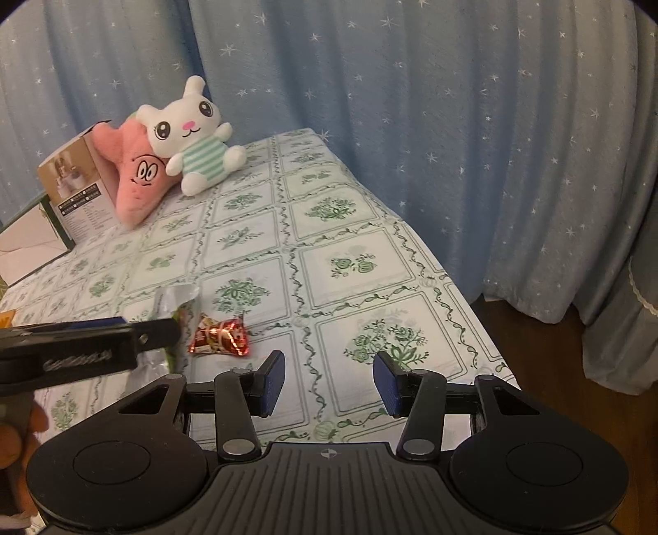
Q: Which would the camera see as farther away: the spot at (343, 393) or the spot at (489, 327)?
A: The spot at (489, 327).
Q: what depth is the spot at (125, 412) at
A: ~6.4 cm.
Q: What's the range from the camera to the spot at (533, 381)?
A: ~84.0 cm.
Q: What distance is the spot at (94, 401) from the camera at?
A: ~20.0 cm.
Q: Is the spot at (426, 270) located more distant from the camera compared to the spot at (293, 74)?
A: No.
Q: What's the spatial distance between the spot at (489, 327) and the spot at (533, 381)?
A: ~26.6 cm.
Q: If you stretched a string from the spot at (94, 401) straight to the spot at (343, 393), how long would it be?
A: ~21.9 cm.
